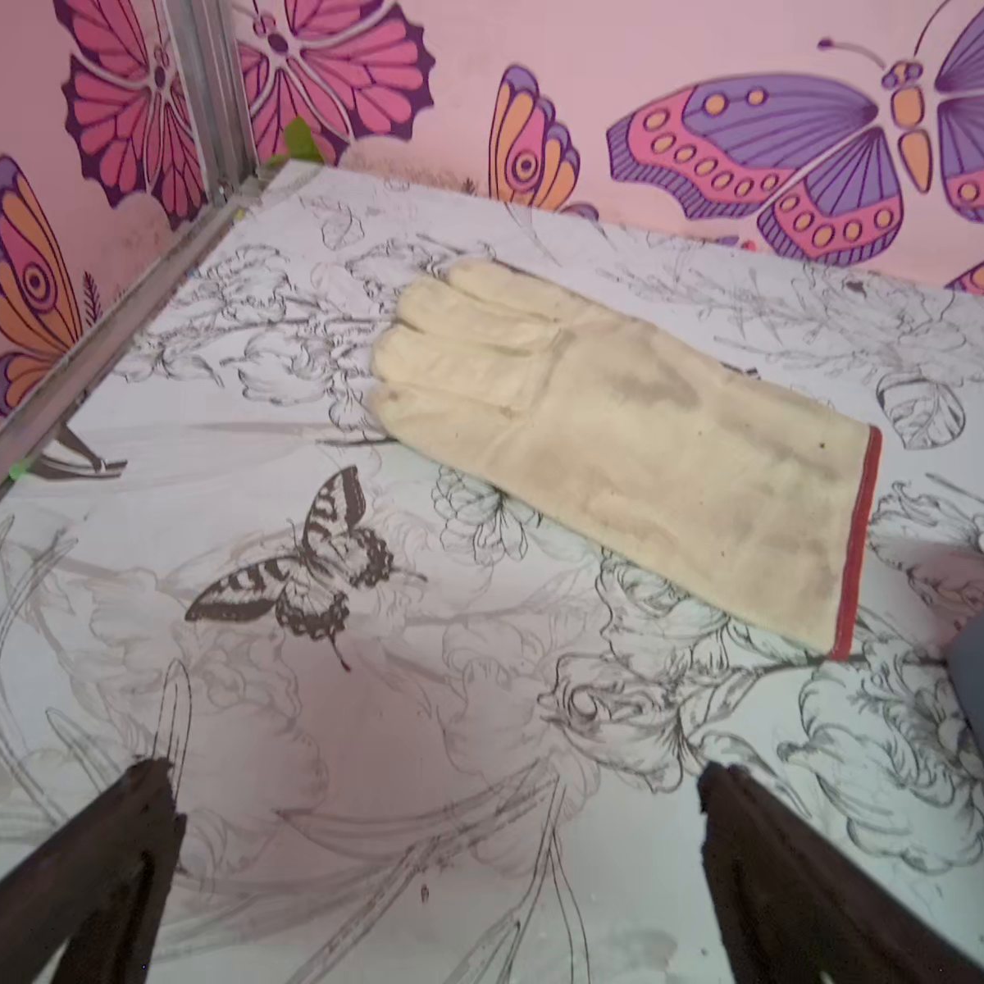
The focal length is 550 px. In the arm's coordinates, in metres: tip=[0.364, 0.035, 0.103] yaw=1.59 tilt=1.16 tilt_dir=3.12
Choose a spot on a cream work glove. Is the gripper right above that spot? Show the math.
Cream work glove: at (717, 476)
Where the gripper would land: (423, 871)
Error right in the image ≈ 0.132 m
Error up in the image ≈ 0.140 m
Image right, in the arm's axes = (cos(yaw), sin(yaw)) = (cos(1.59), sin(1.59)) = (-0.019, 1.000)
Image up, in the arm's axes = (-sin(yaw), cos(yaw)) = (-1.000, -0.019)
Move = error right * image right + error up * image up = 0.132 * (-0.019, 1.000) + 0.140 * (-1.000, -0.019) = (-0.143, 0.129) m
Target = tip + move = (0.364, 0.035) + (-0.143, 0.129) = (0.221, 0.164) m
Distance to move = sqrt((-0.143)^2 + 0.129^2) = 0.193 m
Lined up (within 0.02 m)? 0.193 >= 0.02, so no
